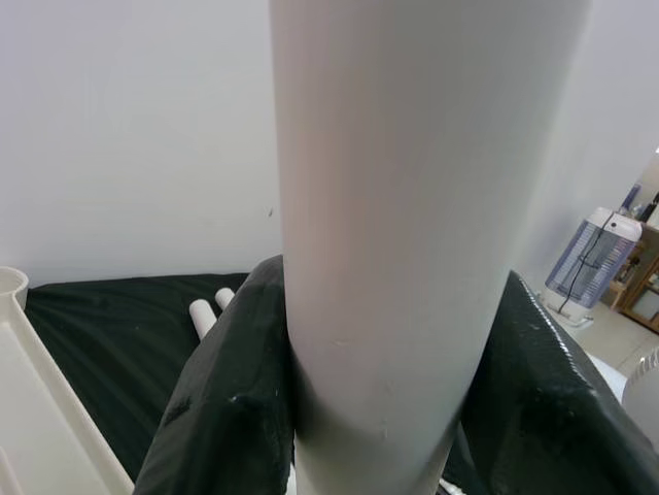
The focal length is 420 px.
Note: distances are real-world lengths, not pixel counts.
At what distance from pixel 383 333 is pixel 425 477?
0.035m

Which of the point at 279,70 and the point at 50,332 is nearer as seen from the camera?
the point at 279,70

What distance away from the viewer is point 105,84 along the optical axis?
454mm

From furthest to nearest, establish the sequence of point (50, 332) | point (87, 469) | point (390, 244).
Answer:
point (50, 332) → point (87, 469) → point (390, 244)

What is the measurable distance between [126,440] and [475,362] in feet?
1.175

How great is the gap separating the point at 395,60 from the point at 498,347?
0.139 ft

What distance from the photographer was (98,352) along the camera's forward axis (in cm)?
40.9

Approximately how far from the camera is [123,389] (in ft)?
1.245

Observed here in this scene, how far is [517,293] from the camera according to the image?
7.0cm

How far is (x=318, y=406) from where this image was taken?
6.5 centimetres

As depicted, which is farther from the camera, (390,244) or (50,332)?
(50,332)

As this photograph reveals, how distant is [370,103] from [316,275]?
23 mm

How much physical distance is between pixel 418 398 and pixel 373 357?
0.010 metres

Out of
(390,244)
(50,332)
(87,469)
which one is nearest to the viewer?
(390,244)

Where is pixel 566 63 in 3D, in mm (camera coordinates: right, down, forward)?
(29, -23, 53)

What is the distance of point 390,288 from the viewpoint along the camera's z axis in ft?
0.174

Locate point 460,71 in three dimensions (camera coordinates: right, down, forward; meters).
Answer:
(0.015, -0.020, 0.049)

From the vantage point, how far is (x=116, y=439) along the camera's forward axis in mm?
332

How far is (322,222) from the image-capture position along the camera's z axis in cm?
5.3

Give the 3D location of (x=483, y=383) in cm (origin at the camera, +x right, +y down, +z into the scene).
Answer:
(2.3, 2.1, 6.4)

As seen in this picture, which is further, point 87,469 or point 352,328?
point 87,469

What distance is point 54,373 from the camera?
36.7 cm
